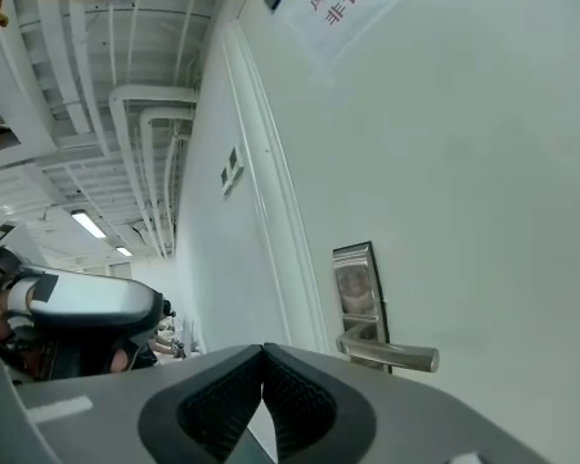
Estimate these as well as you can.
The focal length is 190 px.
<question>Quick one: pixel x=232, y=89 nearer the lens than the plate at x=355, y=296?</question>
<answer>no</answer>
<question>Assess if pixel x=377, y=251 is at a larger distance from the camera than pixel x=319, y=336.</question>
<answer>no</answer>
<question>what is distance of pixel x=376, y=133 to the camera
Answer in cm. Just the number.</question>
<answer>23</answer>
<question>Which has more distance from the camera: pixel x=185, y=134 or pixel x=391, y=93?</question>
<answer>pixel x=185, y=134</answer>
